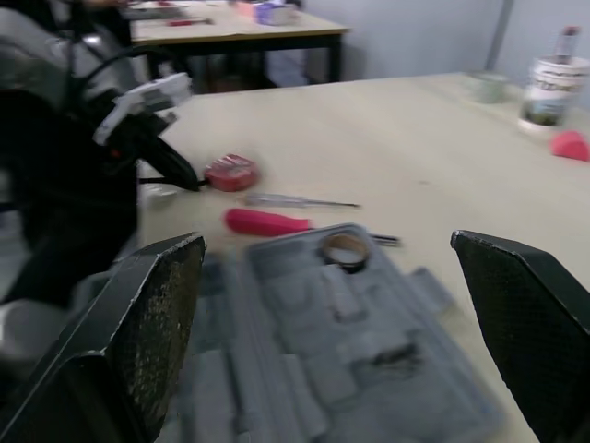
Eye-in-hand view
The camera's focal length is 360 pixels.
### Find the depth of pixel (341, 403). Use metres.
0.220 m

### How far away does pixel (493, 272) sit from the point where this was shot in metres?
0.082 m

### How far off is pixel (195, 374) from whoever took this picture in metres?
0.233 m

### I want to know how far pixel (419, 78) is from the camera. Use metres.
0.803 m

### What distance is pixel (483, 325) from the camera at in metres?
0.088 m

### Estimate depth: pixel (340, 420). Use metres.
0.212 m

### what depth is pixel (190, 391) at
Use metres.
0.224 m

